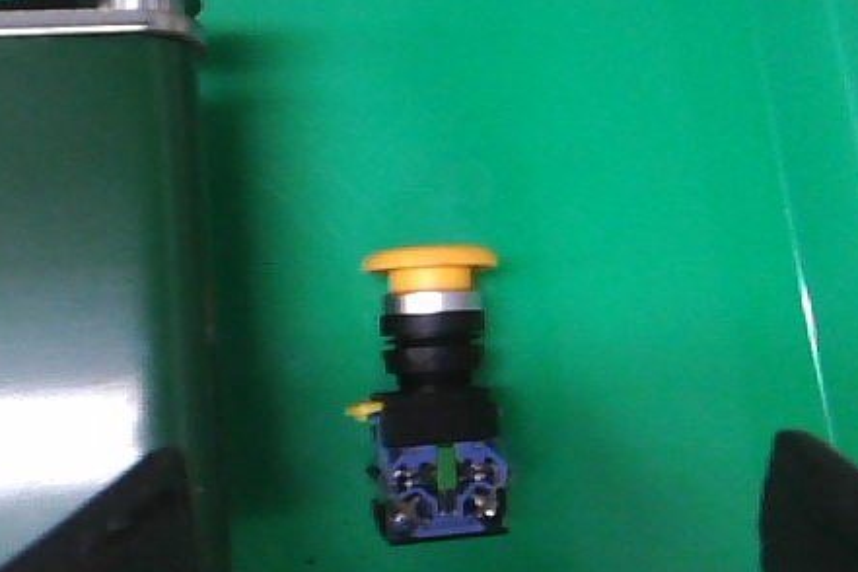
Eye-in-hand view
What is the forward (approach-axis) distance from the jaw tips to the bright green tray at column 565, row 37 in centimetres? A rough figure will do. 22
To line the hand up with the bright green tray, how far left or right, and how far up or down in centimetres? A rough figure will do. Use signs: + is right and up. [3, 3]
